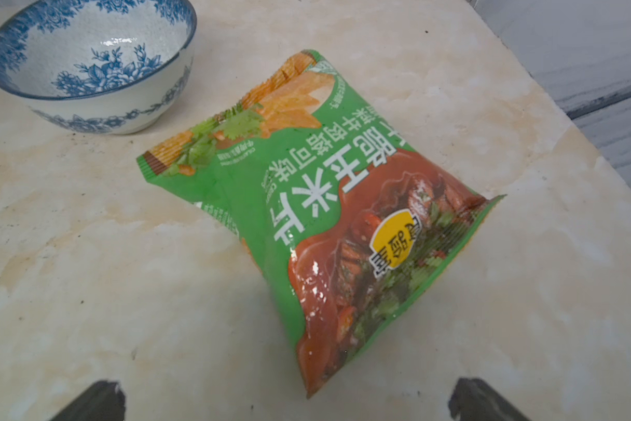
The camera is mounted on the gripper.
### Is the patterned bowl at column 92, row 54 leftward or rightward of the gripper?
left

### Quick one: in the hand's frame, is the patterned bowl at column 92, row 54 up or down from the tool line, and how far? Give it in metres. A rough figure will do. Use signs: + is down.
-0.05

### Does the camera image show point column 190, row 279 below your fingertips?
no

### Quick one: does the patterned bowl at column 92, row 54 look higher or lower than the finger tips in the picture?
higher

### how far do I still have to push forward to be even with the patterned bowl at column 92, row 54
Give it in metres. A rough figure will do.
0.20

